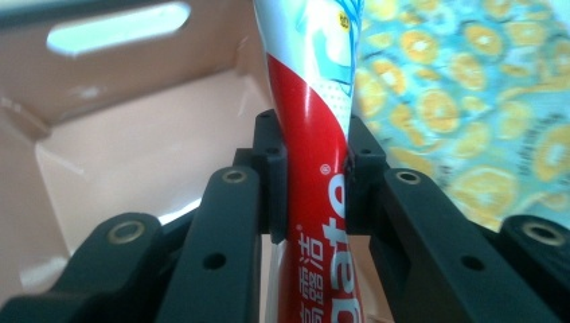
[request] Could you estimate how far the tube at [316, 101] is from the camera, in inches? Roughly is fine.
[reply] 4in
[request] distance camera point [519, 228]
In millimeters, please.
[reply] 64mm
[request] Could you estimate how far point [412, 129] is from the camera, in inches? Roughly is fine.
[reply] 11in
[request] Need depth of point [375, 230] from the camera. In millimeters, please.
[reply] 86mm
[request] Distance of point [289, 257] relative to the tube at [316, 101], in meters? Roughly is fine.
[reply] 0.05m
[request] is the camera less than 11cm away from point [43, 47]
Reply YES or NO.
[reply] NO
